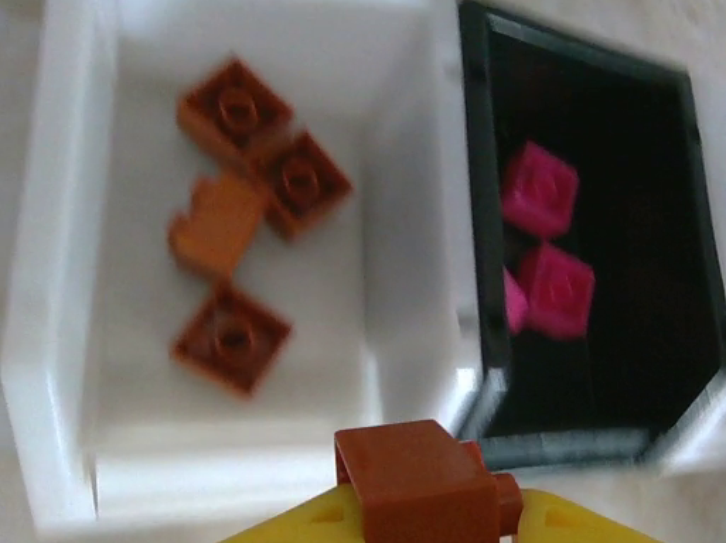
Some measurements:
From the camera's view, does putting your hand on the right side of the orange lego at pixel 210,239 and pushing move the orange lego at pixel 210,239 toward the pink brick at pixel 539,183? No.
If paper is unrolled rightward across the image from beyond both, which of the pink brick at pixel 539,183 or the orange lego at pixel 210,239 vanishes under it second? The pink brick.
